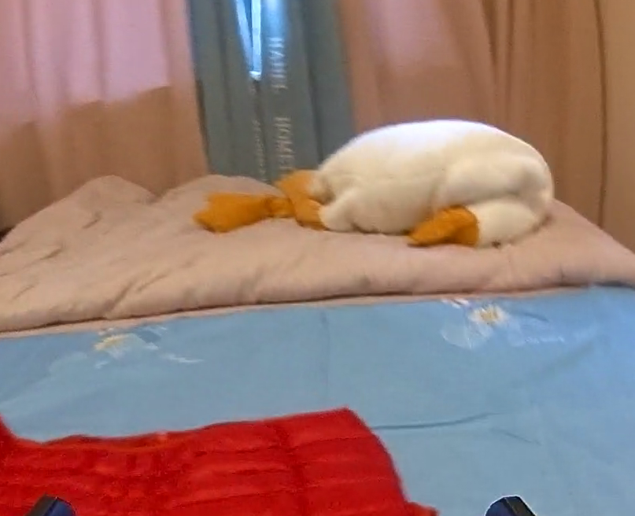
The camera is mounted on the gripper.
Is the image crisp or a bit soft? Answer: A bit soft and blurry
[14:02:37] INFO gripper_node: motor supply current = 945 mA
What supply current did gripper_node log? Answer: 945 mA
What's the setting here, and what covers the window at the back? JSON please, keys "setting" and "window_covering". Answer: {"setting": "bedroom or similar indoor room", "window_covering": "curtains"}
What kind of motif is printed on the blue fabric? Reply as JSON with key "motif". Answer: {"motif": "flowers"}
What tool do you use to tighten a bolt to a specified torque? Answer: A torque wrench
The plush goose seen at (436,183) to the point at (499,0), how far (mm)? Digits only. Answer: 875
